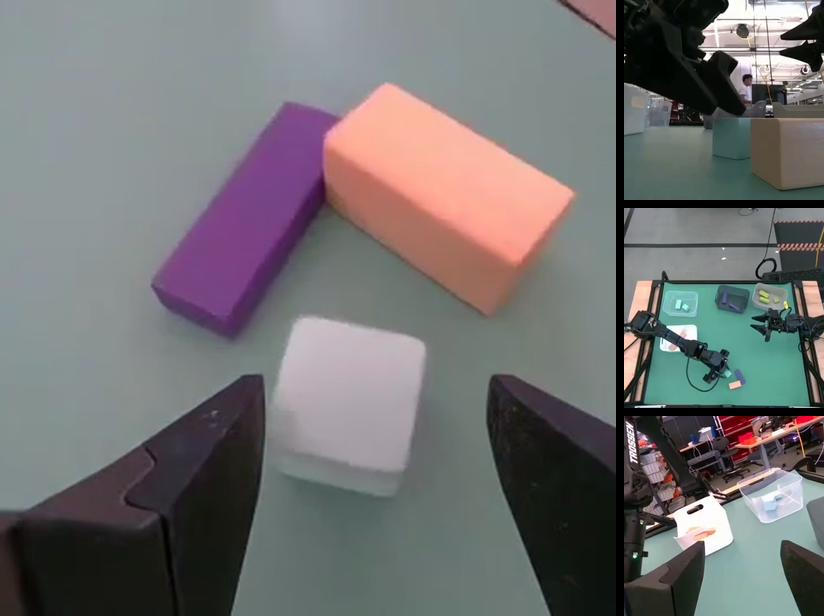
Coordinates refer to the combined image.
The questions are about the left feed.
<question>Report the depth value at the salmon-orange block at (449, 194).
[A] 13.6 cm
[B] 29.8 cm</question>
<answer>[A]</answer>
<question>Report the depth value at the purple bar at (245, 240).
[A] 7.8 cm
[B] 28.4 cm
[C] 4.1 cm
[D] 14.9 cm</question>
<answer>[D]</answer>
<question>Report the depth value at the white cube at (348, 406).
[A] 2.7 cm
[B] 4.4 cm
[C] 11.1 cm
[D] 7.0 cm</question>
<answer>[C]</answer>
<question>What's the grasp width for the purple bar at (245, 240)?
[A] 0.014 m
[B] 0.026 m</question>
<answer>[B]</answer>
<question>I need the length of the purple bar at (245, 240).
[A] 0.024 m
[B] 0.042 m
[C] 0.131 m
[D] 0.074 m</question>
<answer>[D]</answer>
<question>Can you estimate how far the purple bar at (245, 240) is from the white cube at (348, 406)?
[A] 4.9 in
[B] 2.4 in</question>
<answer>[B]</answer>
